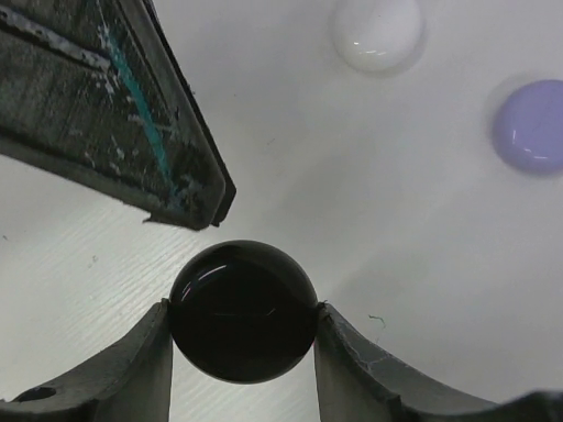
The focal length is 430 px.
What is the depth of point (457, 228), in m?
0.239
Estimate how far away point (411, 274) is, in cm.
24.1
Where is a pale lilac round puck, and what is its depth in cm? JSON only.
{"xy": [547, 123], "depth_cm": 21.8}
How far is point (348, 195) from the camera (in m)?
0.251
